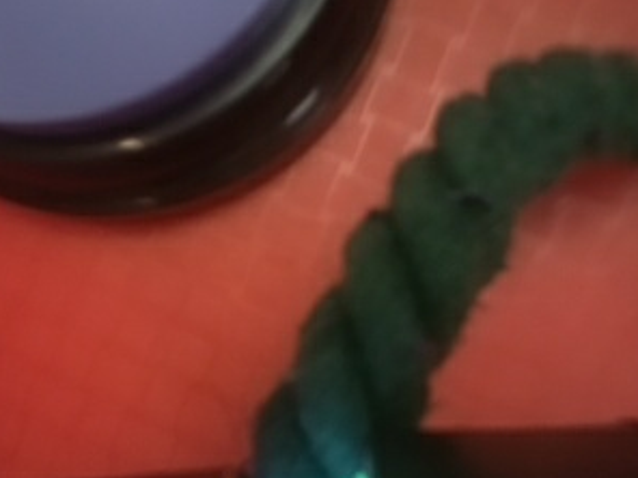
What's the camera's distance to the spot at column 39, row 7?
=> 8.7 cm
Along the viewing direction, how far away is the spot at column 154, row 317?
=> 11.9 cm
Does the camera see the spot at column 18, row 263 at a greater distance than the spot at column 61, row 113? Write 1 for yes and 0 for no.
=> 1
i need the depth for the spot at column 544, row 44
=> 11.7 cm
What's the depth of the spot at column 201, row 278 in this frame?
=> 11.9 cm
